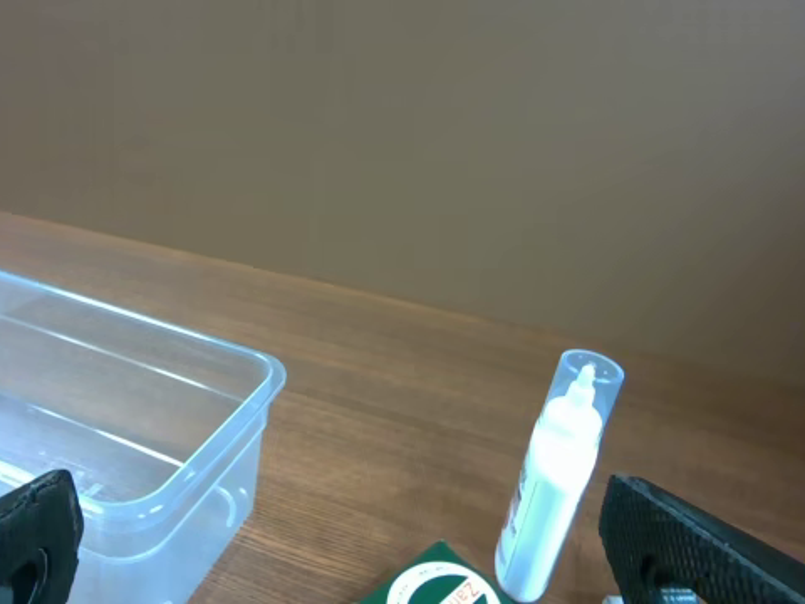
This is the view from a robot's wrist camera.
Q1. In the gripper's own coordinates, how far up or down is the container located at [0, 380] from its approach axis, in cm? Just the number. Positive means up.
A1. -14.7

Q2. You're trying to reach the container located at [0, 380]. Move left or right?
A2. left

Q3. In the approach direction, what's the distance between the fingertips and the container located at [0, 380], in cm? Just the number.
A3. 26.3

